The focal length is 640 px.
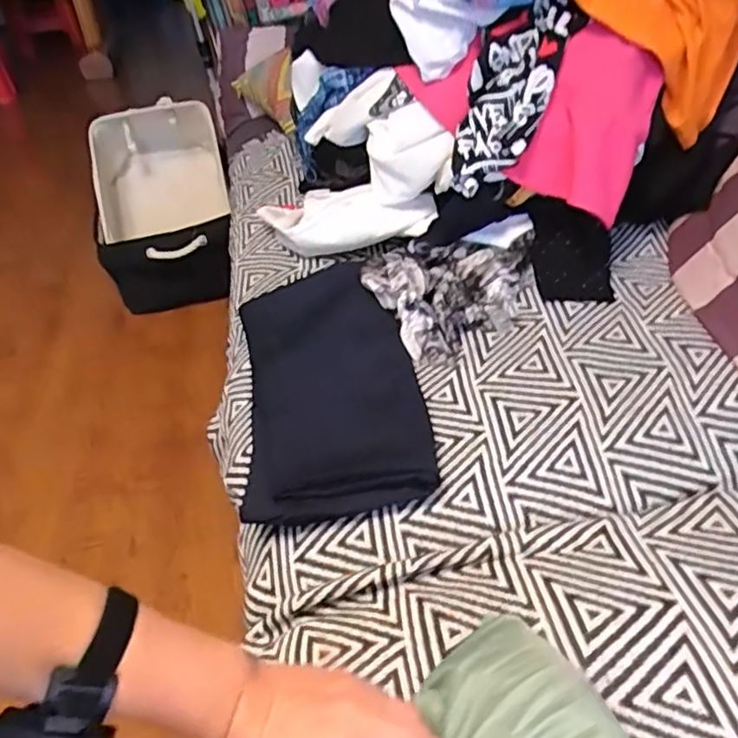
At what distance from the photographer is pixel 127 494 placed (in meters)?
1.265

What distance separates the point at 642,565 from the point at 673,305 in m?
0.366

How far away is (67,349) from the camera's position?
1486 millimetres

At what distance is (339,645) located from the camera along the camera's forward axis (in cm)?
55.6

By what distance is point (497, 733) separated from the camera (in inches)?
16.65

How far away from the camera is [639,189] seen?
879 mm

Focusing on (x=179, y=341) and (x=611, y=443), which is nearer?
(x=611, y=443)

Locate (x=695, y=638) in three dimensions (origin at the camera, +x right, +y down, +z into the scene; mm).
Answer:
(252, 208, 496)

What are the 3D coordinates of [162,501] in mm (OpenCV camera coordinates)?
(-401, 258, 1249)

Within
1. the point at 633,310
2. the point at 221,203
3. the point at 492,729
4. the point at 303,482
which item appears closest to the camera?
the point at 492,729

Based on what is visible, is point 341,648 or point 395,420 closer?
point 341,648

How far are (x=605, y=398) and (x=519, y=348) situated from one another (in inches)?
4.81

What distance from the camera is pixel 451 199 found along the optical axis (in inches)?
33.46

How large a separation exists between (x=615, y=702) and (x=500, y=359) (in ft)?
1.287

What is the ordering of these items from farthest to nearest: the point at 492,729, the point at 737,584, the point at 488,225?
the point at 488,225 → the point at 737,584 → the point at 492,729

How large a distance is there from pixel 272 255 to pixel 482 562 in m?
0.607

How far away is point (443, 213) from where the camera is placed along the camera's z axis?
0.875 metres

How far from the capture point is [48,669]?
1.180 ft

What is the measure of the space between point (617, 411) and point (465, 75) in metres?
0.459

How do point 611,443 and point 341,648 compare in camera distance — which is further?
point 611,443

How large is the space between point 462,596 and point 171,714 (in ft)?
0.889

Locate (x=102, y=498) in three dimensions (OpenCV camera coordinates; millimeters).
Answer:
(-527, 256, 1274)

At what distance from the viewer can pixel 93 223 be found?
1.460 m
